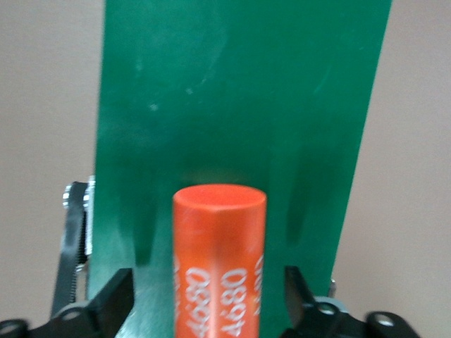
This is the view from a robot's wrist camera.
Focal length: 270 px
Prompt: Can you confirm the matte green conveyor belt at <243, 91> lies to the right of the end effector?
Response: yes

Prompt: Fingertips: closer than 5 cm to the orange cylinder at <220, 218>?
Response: no

